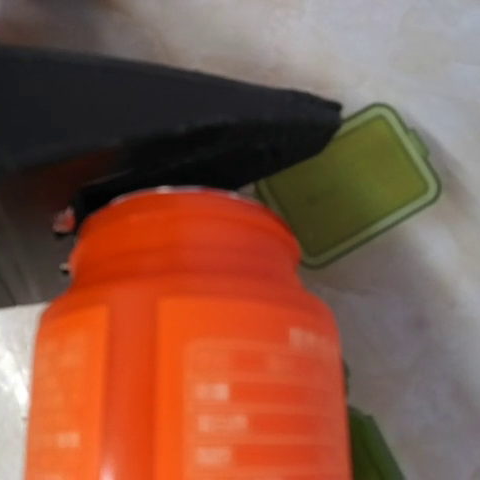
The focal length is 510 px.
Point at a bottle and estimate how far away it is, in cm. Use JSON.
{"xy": [189, 364], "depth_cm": 5.9}
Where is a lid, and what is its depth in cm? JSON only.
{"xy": [373, 177], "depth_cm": 11.8}
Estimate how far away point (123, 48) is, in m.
0.156
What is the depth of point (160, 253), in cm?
7.1
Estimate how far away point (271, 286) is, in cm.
6.8
